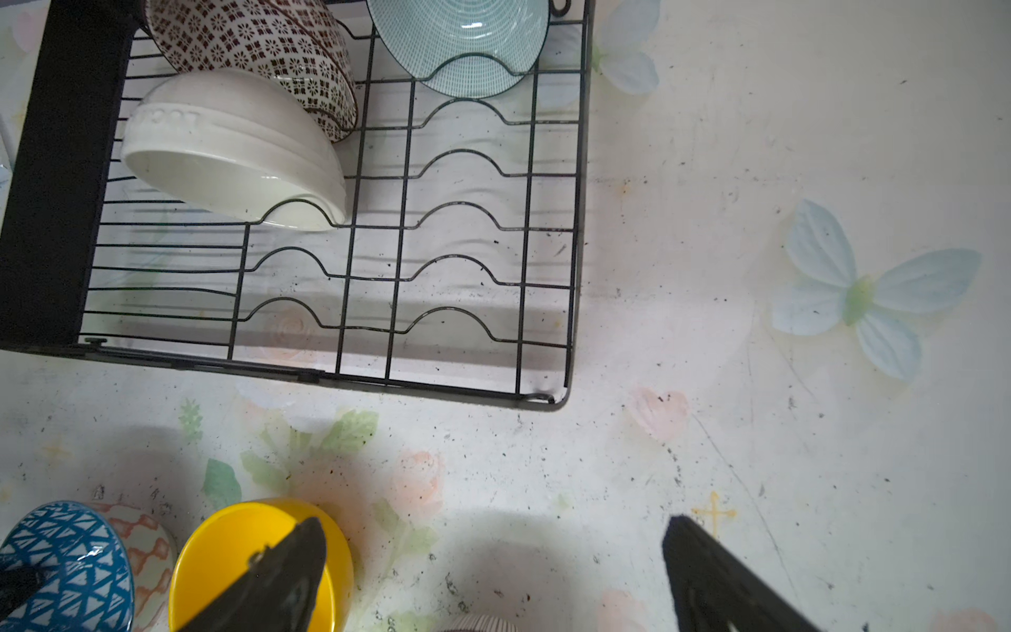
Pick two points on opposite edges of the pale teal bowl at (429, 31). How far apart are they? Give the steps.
Actual size: about 10.5 cm
Edge pixels: (388, 48), (541, 48)
Apparent size = 541 - 388 = 153 px
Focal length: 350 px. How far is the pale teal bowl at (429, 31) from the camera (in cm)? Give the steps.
Distance from the camera = focal length * actual size / apparent size = 350 * 10.5 / 153 = 24.0 cm
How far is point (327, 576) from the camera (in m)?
0.20
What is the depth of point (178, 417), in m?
0.29
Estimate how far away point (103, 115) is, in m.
0.30
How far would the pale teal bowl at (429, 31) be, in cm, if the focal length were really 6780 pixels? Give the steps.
Distance from the camera = focal length * actual size / apparent size = 6780 * 10.5 / 153 = 465.3 cm
